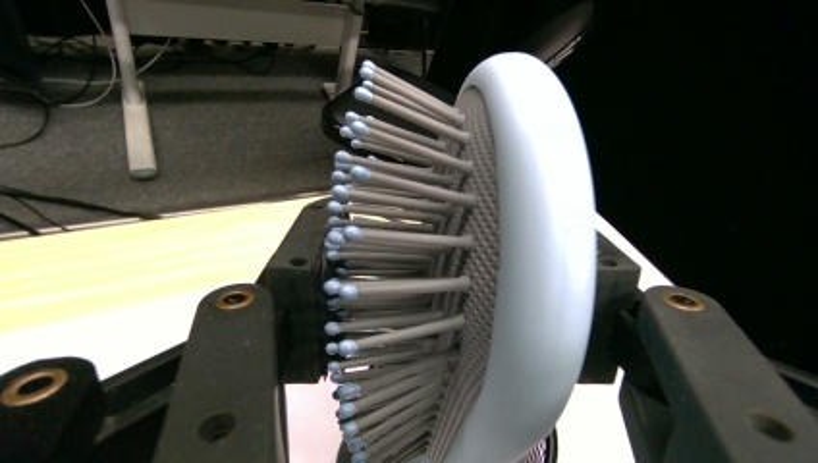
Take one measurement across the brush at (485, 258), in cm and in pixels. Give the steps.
Real span ≈ 5.0 cm
Edge pixels: (327, 258), (595, 258)
Span in the image = 595 - 327 = 268 px
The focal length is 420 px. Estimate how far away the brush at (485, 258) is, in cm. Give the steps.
Depth = focal length * real span / span in the image = 420 * 5.0 / 268 = 7.8 cm
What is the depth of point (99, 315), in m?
0.270
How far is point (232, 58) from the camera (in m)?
1.781
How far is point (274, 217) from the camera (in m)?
0.396
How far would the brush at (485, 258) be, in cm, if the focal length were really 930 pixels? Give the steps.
Depth = focal length * real span / span in the image = 930 * 5.0 / 268 = 17.4 cm
